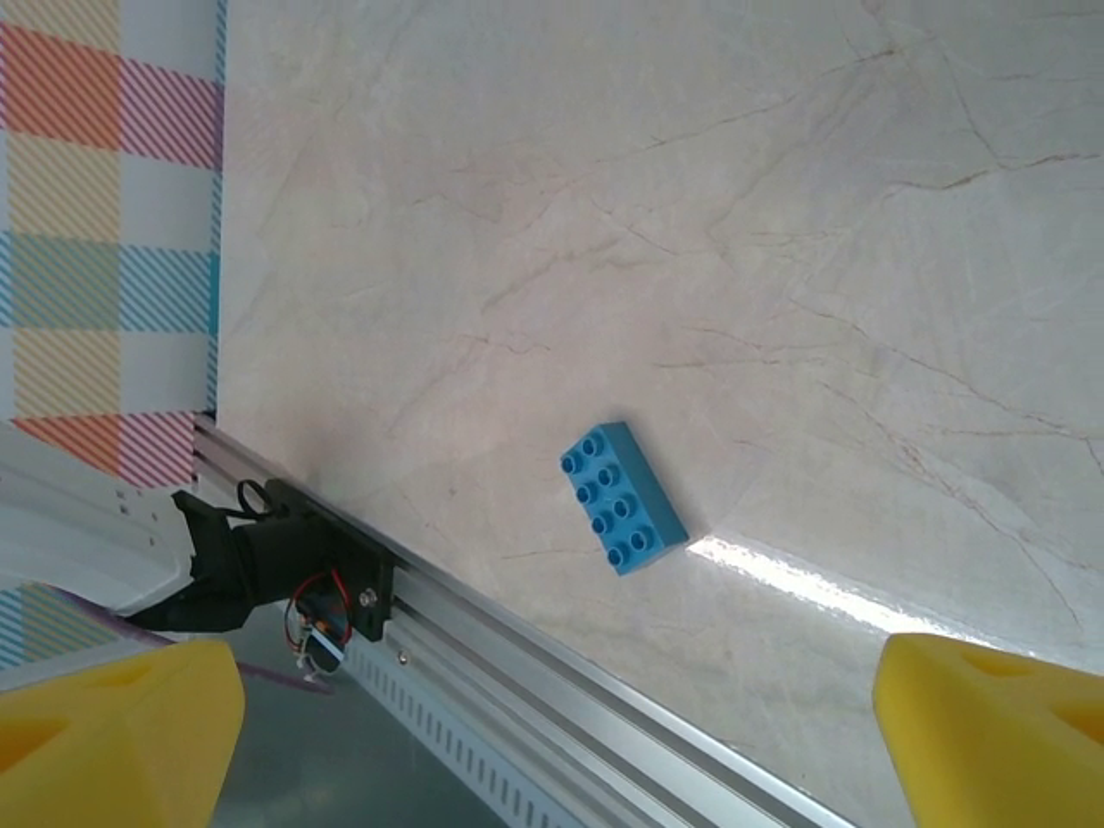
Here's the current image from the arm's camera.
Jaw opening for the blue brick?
The blue brick is approximately 36 mm in width.
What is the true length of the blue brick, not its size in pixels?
Physically, the blue brick is about 63 mm in length.
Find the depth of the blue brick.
The blue brick lies at roughly 300 mm from the camera.
